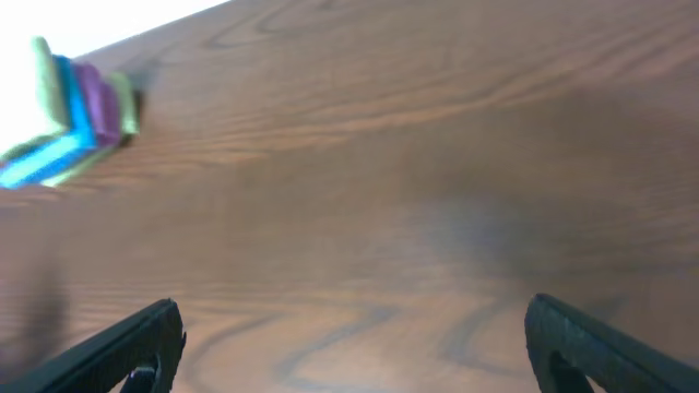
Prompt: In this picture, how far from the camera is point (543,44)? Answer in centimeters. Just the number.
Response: 34.8

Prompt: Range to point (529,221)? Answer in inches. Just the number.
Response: 11.0

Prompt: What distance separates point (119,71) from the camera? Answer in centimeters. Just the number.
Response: 62.0

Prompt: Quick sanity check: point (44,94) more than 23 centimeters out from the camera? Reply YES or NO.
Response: YES

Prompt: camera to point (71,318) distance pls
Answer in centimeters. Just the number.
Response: 39.3

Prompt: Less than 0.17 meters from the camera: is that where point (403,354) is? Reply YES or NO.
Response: NO

